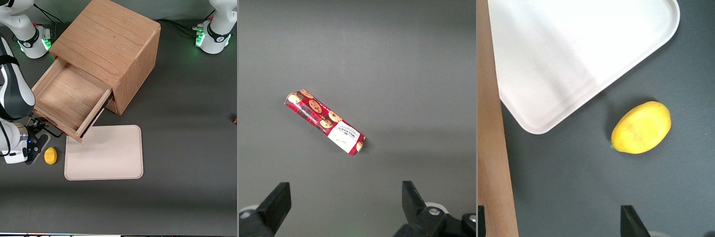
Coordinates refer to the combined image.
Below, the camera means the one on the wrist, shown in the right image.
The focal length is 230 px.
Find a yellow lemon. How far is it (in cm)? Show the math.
Position in the image: (640, 128)
Opposite edges: (619, 151), (665, 106)
Apparent span = sqrt((665 - 619)^2 + (151 - 106)^2) = 64 px
True span: about 8.1 cm
Distance from the camera = focal length * true span / apparent span = 230 * 8.1 / 64 = 29.1 cm
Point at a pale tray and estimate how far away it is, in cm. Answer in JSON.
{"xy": [580, 41], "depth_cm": 31.4}
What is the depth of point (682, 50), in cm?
28.8
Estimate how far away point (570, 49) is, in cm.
32.1
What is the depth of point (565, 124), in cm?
35.6
